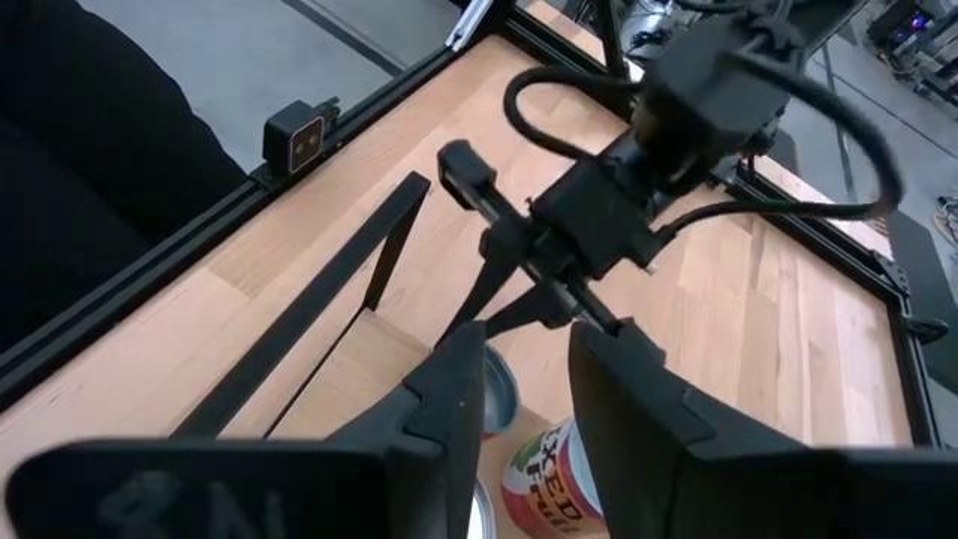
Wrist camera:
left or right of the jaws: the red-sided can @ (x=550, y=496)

right

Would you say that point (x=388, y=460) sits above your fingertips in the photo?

no

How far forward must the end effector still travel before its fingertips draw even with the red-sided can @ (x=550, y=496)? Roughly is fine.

10 cm

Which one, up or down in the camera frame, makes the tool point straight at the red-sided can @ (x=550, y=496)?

down

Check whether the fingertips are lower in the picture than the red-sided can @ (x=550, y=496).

no

